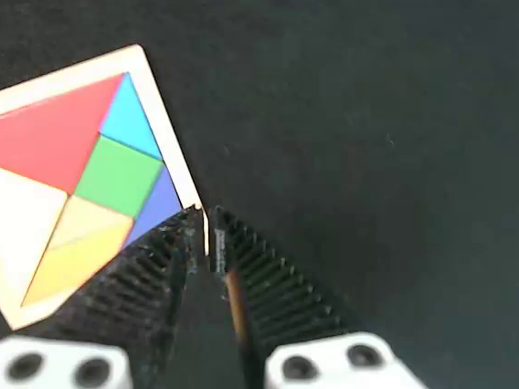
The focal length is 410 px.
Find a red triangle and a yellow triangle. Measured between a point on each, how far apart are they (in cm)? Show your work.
Red triangle: pixel (42, 141), depth: about 20.9 cm
Yellow triangle: pixel (83, 217), depth: about 22.4 cm
Gap across the image: about 4.3 cm
Depth gap = 22.4 - 20.9 = 1.5 cm
Total distance = sqrt(gap across the image^2 + depth gap^2) = sqrt(4.3^2 + 1.5^2) = 4.6 cm
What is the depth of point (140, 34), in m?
0.212
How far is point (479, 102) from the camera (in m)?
0.268
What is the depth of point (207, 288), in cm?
25.3
